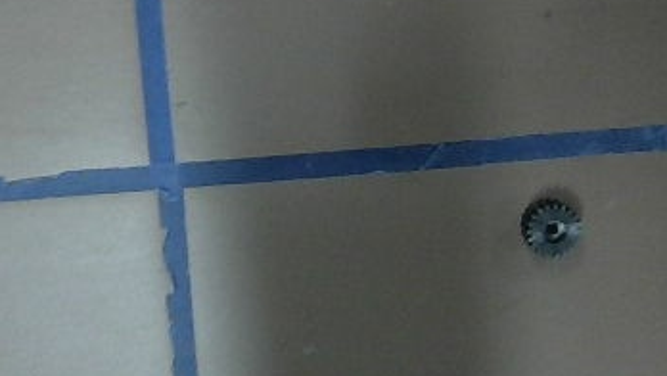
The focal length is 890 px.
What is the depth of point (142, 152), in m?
0.347
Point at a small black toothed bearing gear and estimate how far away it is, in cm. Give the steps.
Position in the image: (552, 227)
Edges: (522, 227), (581, 227)
Size in the image = 581 - 522 = 59 px
True size ~ 2.4 cm
Depth = focal length * true size / size in the image = 890 * 2.4 / 59 = 36.2 cm
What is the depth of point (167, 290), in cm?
35.6
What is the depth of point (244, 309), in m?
0.357
